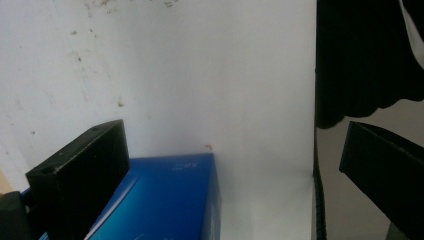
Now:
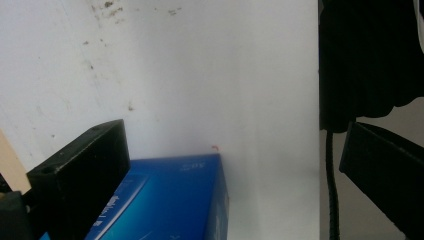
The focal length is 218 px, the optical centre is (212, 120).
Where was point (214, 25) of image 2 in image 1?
[212, 20]
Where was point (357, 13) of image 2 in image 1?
[350, 17]
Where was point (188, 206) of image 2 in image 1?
[182, 207]
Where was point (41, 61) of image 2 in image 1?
[22, 51]
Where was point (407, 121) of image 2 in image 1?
[388, 126]
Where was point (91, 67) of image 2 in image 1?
[79, 59]
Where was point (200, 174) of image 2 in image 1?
[193, 174]
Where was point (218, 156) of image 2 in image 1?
[211, 156]
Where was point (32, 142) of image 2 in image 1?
[9, 139]
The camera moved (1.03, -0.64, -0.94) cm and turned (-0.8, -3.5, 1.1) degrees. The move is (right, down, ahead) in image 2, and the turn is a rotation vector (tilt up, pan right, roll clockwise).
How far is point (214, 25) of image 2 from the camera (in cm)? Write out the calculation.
Same point in image 1: (212, 20)
Lens distortion: small
With the camera's turn undone = (212, 20) rotated by (0.8, 3.5, -1.1) degrees = (223, 16)
Disparity in x = 223 - 214 = 9 px, too small to triangulate
Depth by eye ~ 25.8 cm
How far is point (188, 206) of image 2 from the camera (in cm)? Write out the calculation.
Same point in image 1: (182, 207)
Lens distortion: small
With the camera's turn undone = (182, 207) rotated by (0.8, 3.5, -1.1) degrees = (197, 203)
Disparity in x = 197 - 188 = 9 px, too small to triangulate
Depth by eye ~ 23.6 cm
